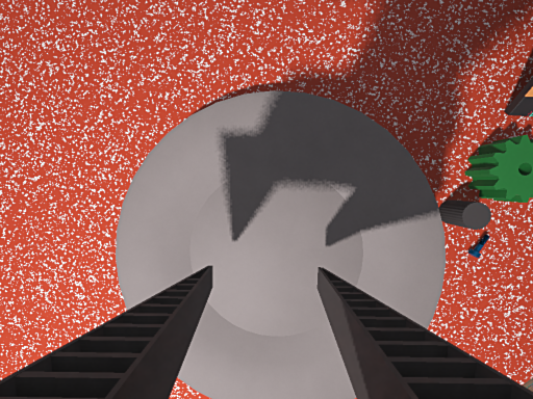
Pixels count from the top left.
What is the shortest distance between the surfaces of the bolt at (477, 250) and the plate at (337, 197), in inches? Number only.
1.4
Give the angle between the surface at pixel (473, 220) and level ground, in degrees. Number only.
0
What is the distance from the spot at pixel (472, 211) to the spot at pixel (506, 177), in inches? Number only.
1.4
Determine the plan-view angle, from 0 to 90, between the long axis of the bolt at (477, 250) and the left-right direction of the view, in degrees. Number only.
58
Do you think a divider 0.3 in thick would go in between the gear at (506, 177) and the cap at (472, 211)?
yes
